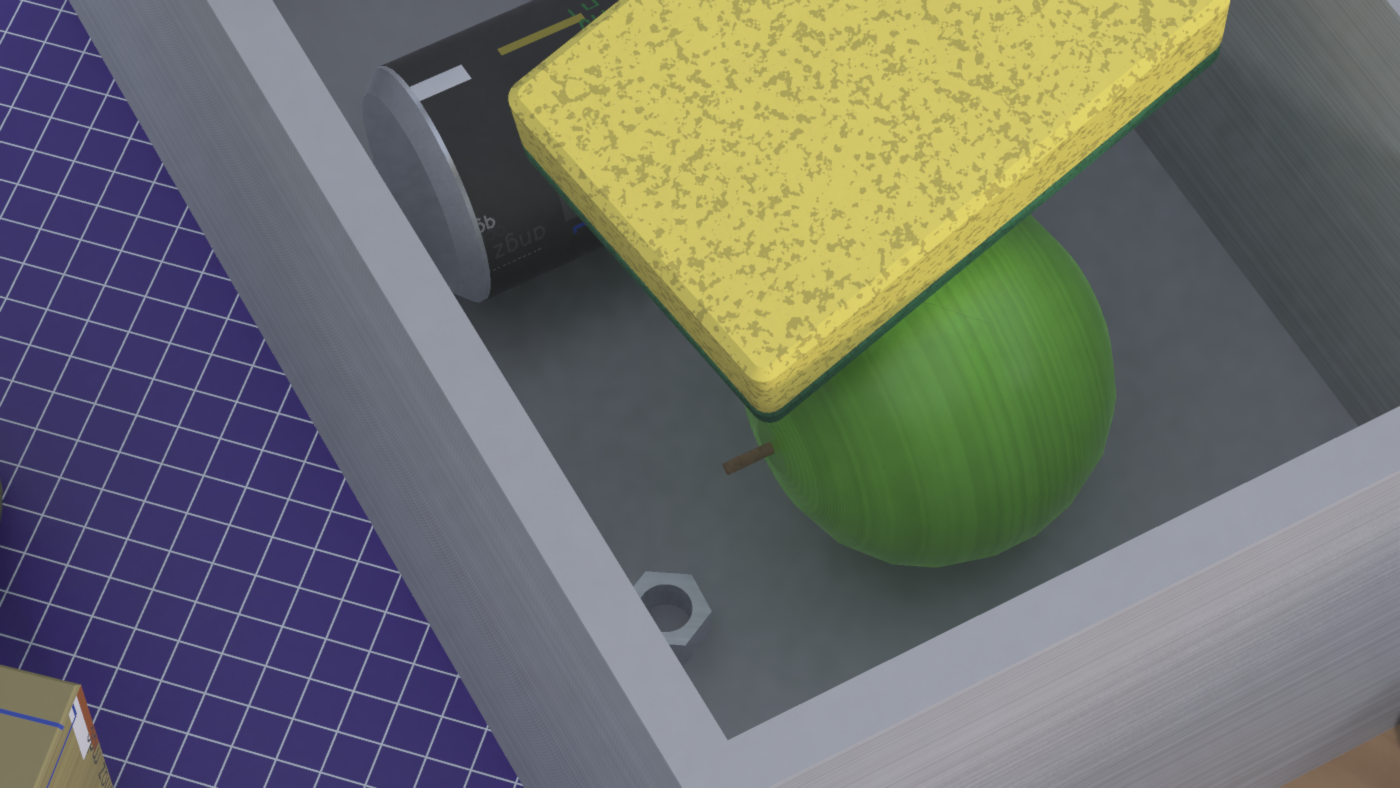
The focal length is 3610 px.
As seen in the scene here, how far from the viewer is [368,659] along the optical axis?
724 millimetres

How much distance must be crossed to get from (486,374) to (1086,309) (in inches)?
5.27

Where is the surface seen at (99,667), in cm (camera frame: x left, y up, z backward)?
(12.0, -5.5, -72.3)

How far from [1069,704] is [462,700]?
15.1 cm

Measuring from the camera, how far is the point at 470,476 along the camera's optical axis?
0.626m

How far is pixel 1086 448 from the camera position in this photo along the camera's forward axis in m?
0.693

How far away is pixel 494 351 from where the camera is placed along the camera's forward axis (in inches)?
29.88

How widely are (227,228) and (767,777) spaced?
22.2cm

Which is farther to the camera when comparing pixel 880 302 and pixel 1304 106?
pixel 1304 106

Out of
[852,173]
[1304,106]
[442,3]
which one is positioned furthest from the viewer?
[442,3]

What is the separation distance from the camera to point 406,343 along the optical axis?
62.7 centimetres

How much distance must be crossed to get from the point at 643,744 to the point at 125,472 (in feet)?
0.642

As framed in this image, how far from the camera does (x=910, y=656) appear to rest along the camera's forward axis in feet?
1.936

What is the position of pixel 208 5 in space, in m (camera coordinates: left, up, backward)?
(0.090, 0.071, -0.661)

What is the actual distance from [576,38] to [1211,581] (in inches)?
6.17

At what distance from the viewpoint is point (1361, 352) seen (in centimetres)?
73.4

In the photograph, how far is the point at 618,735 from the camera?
0.605m

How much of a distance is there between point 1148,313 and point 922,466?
10.6 cm

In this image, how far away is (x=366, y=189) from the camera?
63.8 centimetres

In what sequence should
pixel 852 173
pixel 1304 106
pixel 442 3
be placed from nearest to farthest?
pixel 852 173
pixel 1304 106
pixel 442 3

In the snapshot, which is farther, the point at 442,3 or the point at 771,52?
the point at 442,3

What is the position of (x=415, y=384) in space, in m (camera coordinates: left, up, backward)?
(0.050, 0.002, -0.636)

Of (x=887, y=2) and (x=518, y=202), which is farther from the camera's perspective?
(x=518, y=202)
